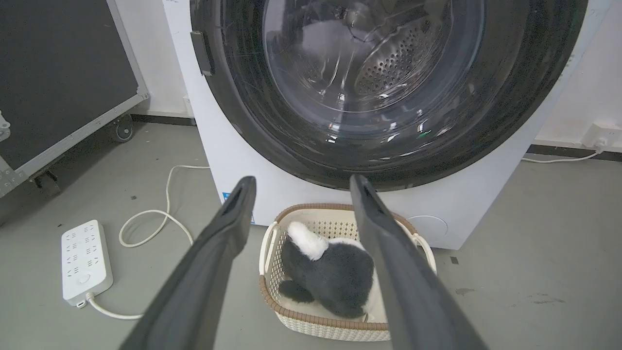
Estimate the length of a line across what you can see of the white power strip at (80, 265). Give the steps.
Actual size ≈ 11.3 cm
Edge pixels: (62, 269), (109, 259)
Size in the image = √((109 − 62)² + (269 − 259)²) = 48 px
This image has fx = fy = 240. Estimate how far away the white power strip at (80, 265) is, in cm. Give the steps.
Depth = focal length × actual size ÷ size in the image = 240 × 11.3 ÷ 48 = 56.5 cm
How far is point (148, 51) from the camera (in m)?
0.97
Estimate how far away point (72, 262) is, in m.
0.56
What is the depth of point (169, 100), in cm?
110.3
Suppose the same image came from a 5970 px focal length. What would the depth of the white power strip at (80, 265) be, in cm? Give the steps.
Depth = focal length × actual size ÷ size in the image = 5970 × 11.3 ÷ 48 = 1405.4 cm
